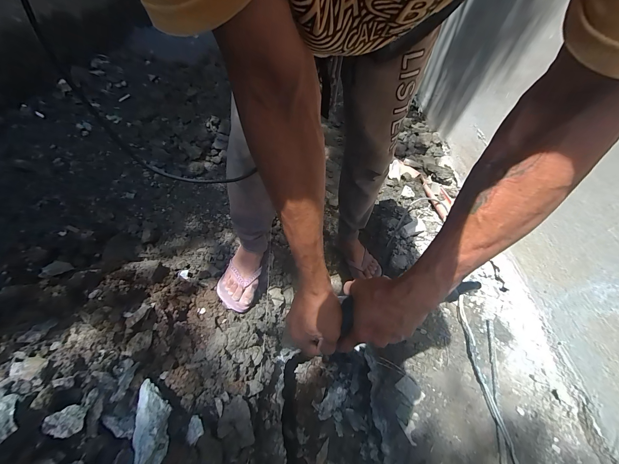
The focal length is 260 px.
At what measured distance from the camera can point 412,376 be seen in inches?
25.74

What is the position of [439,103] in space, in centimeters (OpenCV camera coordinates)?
(64.4, -64.0, 129.5)

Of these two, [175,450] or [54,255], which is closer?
[175,450]

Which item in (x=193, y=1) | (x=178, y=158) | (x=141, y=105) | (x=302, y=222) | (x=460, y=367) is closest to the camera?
(x=193, y=1)

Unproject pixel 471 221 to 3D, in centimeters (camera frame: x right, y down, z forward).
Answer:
(15.1, -1.0, 24.3)

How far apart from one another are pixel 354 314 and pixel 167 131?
117.0 cm

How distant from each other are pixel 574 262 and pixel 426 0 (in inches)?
28.77

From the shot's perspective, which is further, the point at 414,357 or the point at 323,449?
the point at 323,449

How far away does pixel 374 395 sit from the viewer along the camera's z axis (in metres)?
0.684

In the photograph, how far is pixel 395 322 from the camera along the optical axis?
303mm

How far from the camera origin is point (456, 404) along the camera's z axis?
0.604m

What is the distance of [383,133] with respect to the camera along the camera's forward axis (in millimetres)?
567

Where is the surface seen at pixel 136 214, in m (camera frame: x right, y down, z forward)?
(-0.573, -0.058, 0.864)

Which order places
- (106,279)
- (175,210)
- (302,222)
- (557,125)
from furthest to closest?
(175,210) → (106,279) → (302,222) → (557,125)

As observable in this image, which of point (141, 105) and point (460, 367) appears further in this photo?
point (141, 105)

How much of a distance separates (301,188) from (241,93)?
98 mm

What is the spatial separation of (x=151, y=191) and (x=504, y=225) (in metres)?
1.034

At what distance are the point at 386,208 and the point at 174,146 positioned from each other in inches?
35.11

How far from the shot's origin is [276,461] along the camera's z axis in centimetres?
58.0

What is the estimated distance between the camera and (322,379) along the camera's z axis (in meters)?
0.852

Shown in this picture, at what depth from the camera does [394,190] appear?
1.065 metres

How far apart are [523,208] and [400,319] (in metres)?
0.163

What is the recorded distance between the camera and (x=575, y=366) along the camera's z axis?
23.57 inches
